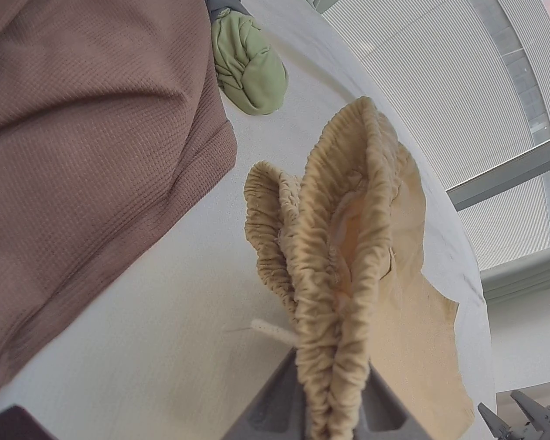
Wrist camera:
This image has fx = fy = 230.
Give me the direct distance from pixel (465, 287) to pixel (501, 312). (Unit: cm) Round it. Just about 141 cm.
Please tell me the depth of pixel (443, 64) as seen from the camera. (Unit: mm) It's roughly 762 mm from the lens.
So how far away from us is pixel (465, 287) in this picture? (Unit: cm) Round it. About 55 cm from the camera.
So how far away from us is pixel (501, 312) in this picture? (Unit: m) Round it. 1.15 m or so.
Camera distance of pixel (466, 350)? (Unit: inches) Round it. Its depth is about 15 in.
